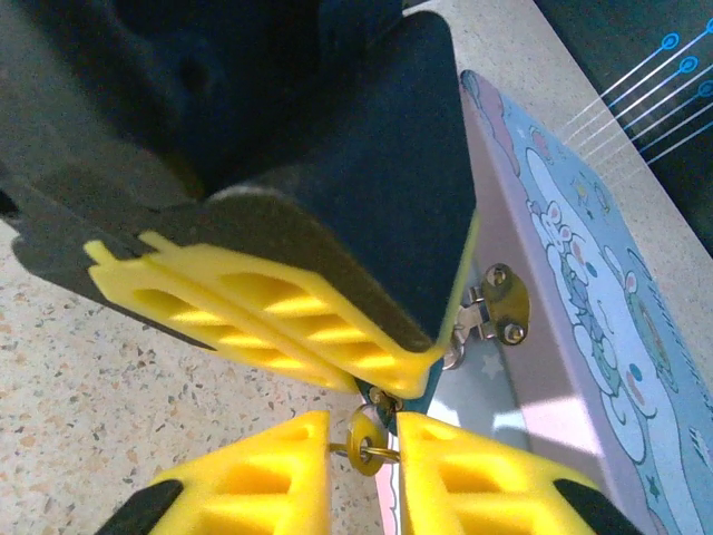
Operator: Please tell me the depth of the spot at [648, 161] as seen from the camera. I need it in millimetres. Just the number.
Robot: 548
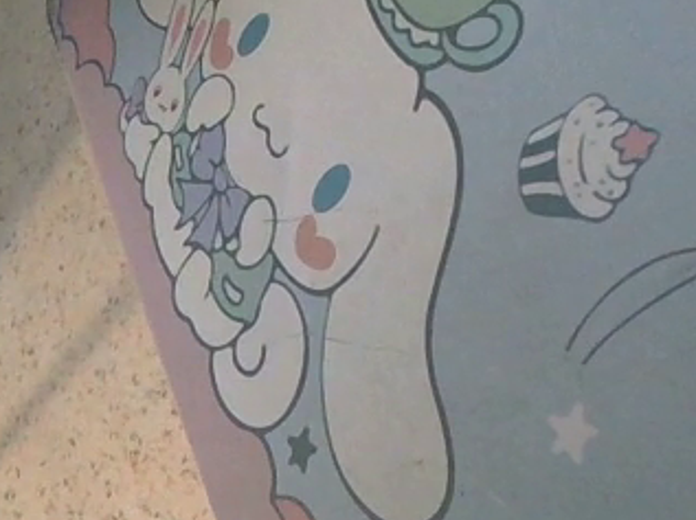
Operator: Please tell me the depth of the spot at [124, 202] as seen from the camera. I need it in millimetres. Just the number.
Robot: 160
